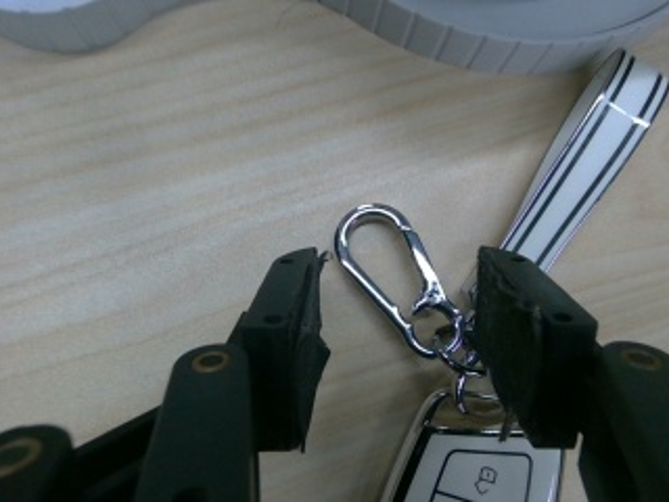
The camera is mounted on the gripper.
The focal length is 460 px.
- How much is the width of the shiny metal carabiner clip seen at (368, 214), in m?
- I'd put it at 0.018 m.
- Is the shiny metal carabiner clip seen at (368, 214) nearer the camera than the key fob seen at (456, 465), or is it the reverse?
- The key fob is nearer.
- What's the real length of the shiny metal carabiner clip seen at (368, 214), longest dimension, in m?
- It's 0.046 m long.
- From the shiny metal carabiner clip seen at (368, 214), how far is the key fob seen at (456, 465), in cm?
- 6.7 cm
